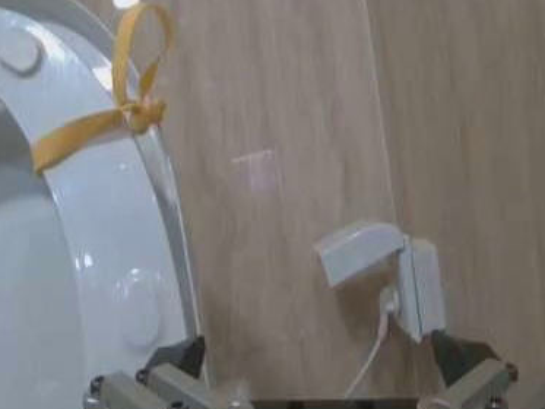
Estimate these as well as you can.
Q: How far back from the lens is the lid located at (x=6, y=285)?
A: 45.8 cm
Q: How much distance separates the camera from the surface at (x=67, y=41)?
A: 42.9 cm
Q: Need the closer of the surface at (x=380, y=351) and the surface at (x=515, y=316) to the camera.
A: The surface at (x=515, y=316)
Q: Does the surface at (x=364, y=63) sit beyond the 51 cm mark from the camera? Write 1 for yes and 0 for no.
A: 1
